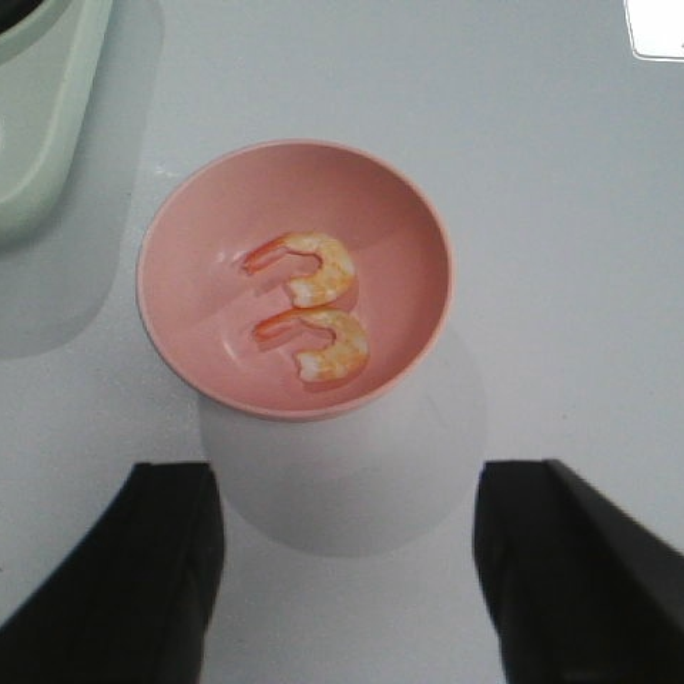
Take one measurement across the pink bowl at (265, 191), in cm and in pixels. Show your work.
True size ≈ 13.3 cm
Edges: (137, 280), (451, 280)
Apparent size = 451 - 137 = 314 px
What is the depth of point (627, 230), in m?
0.38
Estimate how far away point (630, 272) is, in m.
0.37
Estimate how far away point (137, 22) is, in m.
0.43
